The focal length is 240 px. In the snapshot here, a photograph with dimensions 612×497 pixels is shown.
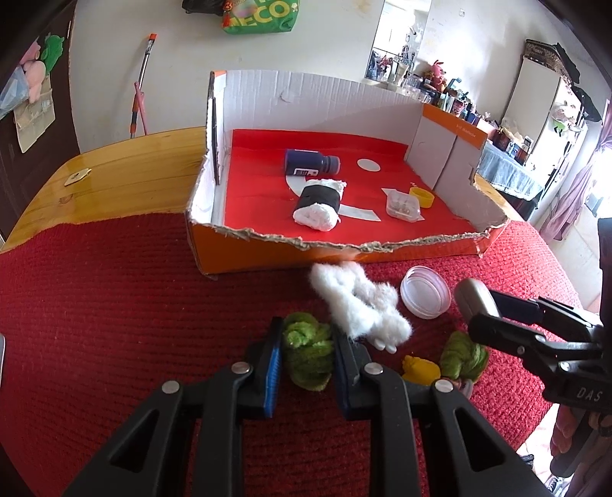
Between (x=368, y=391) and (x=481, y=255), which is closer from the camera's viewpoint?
(x=368, y=391)

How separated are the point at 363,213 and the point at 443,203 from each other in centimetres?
13.3

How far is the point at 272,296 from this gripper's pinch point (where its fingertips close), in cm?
2.9

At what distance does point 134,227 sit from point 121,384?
132 mm

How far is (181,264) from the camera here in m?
0.15

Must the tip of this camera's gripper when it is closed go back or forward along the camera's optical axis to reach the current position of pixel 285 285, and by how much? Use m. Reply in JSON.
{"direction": "forward", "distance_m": 0.019}

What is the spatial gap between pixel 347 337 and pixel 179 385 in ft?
0.24

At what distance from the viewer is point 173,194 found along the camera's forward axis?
0.20 metres

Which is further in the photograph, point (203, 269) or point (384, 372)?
point (203, 269)

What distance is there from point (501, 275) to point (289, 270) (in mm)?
234

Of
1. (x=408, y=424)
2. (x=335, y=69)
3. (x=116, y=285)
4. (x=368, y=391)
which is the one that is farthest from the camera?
(x=335, y=69)

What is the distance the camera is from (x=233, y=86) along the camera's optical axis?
0.20m

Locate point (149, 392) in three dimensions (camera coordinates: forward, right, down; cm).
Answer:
(9.2, -8.4, 6.8)

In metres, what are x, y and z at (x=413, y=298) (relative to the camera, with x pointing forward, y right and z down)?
(0.154, 0.076, 0.023)

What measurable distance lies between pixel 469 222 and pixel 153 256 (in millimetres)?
315

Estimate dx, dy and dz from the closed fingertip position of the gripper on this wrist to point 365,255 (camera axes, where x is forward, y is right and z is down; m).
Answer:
(0.008, 0.036, -0.041)

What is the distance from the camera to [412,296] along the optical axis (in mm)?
154

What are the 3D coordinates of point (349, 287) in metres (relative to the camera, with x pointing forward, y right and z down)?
(0.128, 0.024, 0.012)

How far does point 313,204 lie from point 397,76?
1385 mm

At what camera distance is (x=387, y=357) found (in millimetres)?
125

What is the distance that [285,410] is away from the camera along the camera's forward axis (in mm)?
101

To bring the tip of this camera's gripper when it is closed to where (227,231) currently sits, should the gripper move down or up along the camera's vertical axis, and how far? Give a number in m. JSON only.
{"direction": "up", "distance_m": 0.052}

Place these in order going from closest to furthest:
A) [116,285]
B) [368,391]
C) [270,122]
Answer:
[368,391] → [116,285] → [270,122]

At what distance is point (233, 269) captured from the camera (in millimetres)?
141

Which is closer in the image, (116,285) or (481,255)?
(116,285)

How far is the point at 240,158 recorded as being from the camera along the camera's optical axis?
251 millimetres

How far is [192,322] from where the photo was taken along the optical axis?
12.3 cm
